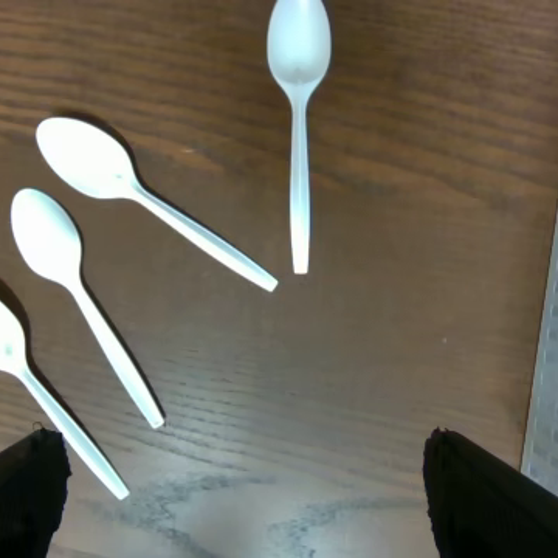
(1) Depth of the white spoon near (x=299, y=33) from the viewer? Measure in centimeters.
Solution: 29.1 centimetres
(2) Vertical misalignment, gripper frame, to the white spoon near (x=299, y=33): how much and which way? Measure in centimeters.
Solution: Up by 7.3 centimetres
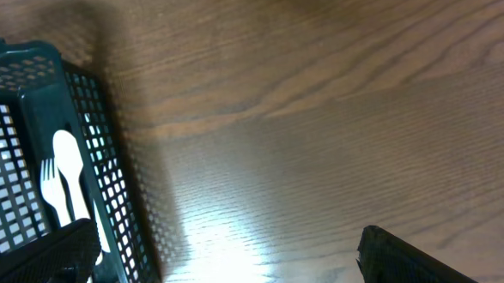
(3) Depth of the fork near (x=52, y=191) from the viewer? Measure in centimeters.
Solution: 31.5 centimetres
